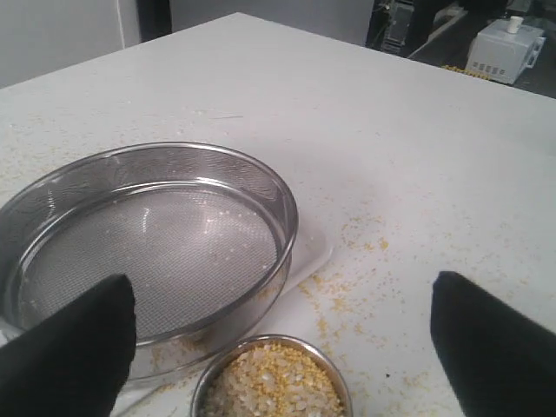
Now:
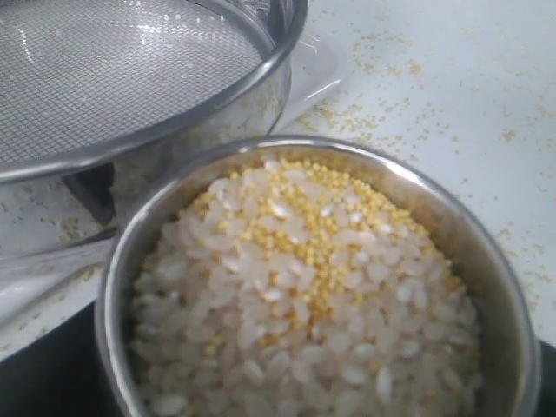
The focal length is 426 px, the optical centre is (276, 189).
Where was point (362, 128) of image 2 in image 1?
[340, 291]
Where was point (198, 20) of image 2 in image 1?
[240, 215]
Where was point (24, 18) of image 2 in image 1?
[139, 213]
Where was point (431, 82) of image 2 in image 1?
[393, 256]
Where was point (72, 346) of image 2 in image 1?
out of view
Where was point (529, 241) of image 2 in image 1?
[439, 380]
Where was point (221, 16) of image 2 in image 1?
[254, 213]
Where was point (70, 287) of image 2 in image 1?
[157, 397]
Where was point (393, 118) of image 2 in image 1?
[362, 284]
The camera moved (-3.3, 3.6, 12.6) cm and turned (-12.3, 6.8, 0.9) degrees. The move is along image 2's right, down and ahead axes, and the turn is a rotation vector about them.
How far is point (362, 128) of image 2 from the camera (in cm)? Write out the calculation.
Match in image 1: (340, 291)
Lens distortion: small
Without the rotation = (340, 291) rotated by (12.3, -6.8, -0.9) degrees = (289, 196)
Parallax in x = 289 − 362 = -73 px
Pixels from centre = 289 − 276 = 13 px
Depth = (focal length × move right − pixels from centre × move ahead) / parallax = (426 × (-3.3) − 13 × 12.6) / (-73) = (-1405.8 − 163.8) / (-73) = -1569.6 / (-73) = 21.5 cm
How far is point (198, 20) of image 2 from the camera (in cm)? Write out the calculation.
Match in image 1: (240, 215)
Lens distortion: small
Without the rotation = (240, 215) rotated by (12.3, -6.8, -0.9) degrees = (187, 124)
Parallax in y = 124 − 20 = 104 px
Pixels from centre = 124 − 189 = -65 px
Depth = (focal length × move down − pixels from centre × move ahead) / parallax = (426 × 3.6 − (-65) × 12.6) / 104 = (1533.6 − (-819)) / 104 = 2352.6 / 104 = 22.6 cm
